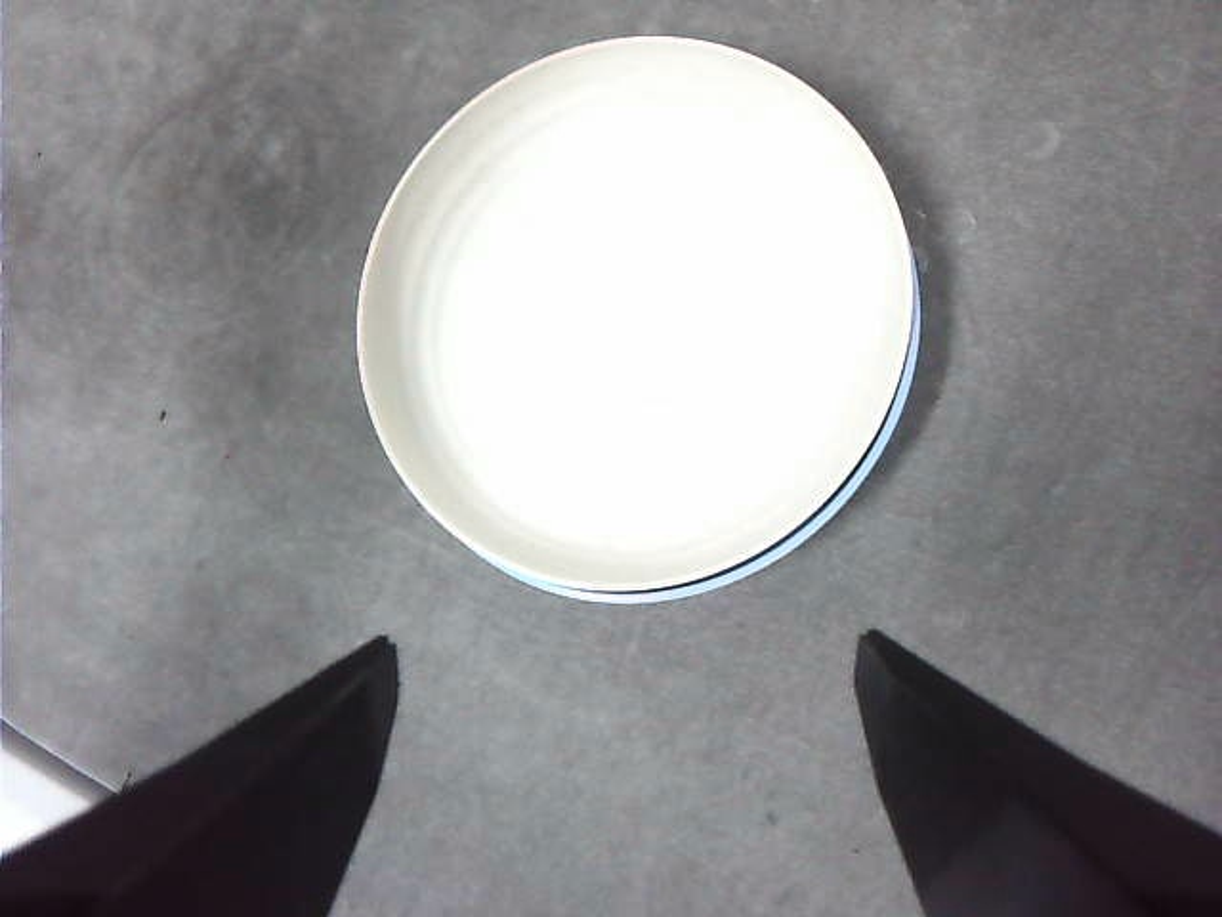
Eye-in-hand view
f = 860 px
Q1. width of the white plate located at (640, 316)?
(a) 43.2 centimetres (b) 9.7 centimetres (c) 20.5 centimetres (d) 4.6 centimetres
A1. (c)

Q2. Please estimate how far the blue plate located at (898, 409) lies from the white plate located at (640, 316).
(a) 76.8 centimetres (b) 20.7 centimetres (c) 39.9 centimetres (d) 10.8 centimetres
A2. (d)

